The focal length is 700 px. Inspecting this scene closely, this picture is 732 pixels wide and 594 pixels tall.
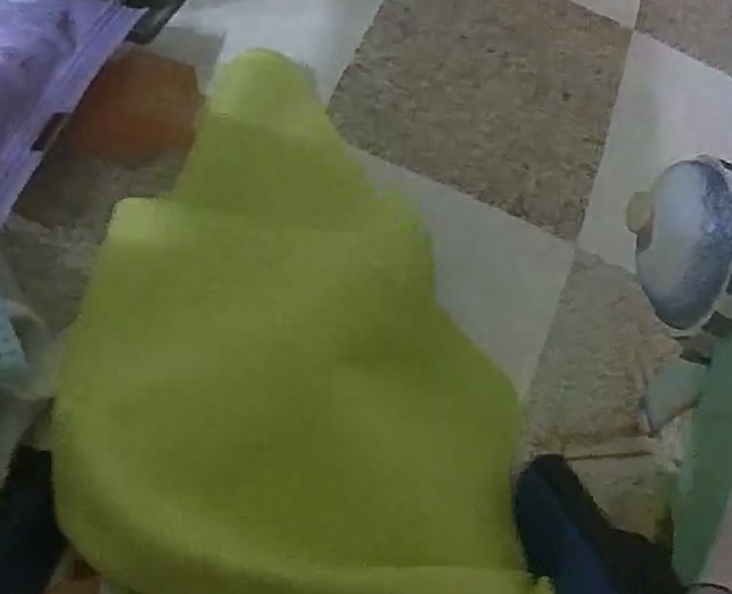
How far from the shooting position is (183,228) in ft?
0.40

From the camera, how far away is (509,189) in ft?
0.49

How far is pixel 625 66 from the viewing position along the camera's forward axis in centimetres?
16.2

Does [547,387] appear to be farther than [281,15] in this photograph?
No

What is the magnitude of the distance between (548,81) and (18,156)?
12.0 centimetres

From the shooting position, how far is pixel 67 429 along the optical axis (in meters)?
0.10

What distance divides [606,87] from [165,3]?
111 millimetres

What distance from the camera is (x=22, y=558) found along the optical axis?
83mm

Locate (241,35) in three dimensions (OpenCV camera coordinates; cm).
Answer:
(-2.9, -6.2, 15.6)

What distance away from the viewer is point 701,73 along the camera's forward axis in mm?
164

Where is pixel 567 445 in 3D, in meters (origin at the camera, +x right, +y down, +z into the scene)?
(0.040, 0.029, 0.133)

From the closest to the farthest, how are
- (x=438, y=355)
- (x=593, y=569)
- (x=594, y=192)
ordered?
(x=593, y=569)
(x=438, y=355)
(x=594, y=192)

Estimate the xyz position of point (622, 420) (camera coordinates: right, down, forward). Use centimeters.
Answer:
(5.3, 2.5, 13.5)

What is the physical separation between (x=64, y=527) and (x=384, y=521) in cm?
4.8

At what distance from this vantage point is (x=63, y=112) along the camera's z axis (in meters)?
0.13

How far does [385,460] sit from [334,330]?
2.2 centimetres

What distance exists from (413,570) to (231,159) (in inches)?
3.29

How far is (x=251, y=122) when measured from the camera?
0.453ft

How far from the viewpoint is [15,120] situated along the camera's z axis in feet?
0.41

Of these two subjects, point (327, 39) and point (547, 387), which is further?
point (327, 39)

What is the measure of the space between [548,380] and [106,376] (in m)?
0.08

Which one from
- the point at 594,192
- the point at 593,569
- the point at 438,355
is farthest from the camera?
the point at 594,192

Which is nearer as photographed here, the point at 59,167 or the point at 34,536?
the point at 34,536
